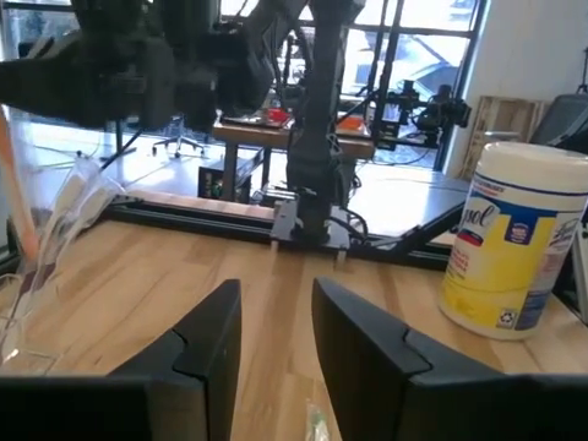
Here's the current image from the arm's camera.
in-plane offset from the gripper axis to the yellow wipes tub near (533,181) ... right: 27.5 cm and down: 3.8 cm
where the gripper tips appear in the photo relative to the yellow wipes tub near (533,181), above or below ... below
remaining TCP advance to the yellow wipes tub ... 28.4 cm
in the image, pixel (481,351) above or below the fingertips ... below
